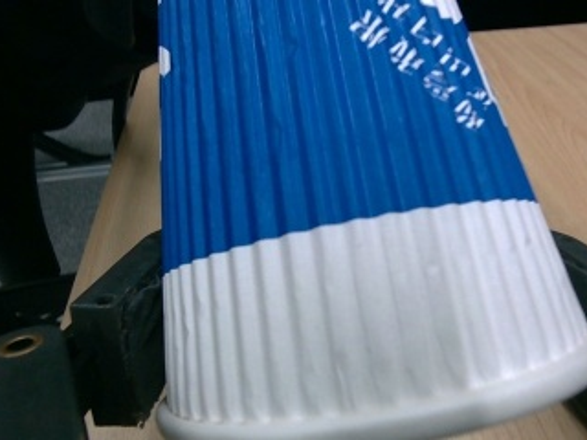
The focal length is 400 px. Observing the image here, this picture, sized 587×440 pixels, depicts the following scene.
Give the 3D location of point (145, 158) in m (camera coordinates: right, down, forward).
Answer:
(-0.111, -0.046, 0.308)

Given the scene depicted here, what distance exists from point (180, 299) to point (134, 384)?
0.020m

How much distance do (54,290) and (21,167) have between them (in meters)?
0.123

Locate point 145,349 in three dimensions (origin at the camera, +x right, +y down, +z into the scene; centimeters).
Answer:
(-2.5, 2.2, 7.0)

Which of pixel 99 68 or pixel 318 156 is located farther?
pixel 99 68

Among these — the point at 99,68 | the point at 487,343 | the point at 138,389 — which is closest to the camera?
the point at 487,343

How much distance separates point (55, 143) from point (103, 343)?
1.566 m

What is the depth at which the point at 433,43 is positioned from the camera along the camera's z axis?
5.6cm

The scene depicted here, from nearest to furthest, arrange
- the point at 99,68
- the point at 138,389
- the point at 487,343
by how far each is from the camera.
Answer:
the point at 487,343
the point at 138,389
the point at 99,68

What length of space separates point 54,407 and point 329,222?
4.1 cm

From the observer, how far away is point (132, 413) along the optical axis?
0.226 ft

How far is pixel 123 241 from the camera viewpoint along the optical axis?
24.7cm

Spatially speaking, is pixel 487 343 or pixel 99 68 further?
pixel 99 68

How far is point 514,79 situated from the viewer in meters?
0.369

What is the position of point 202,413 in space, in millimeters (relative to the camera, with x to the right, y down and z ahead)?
(-12, 27, 55)

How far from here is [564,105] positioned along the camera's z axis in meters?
0.333

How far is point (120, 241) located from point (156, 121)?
0.453 ft

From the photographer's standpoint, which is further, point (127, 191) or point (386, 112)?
point (127, 191)

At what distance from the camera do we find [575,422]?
15.9 centimetres

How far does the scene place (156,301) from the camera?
72 millimetres

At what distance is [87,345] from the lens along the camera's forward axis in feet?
0.207

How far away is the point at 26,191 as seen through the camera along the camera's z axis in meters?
0.416

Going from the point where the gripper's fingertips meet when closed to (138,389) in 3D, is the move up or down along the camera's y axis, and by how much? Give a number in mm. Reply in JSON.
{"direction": "down", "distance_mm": 22}

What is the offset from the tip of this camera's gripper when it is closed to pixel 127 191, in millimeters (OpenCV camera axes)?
(-130, -26, 170)

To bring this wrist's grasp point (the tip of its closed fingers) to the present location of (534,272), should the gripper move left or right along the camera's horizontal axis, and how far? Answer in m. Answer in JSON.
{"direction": "right", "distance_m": 0.018}

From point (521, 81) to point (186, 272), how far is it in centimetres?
41.2

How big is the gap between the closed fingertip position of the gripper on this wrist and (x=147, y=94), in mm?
333
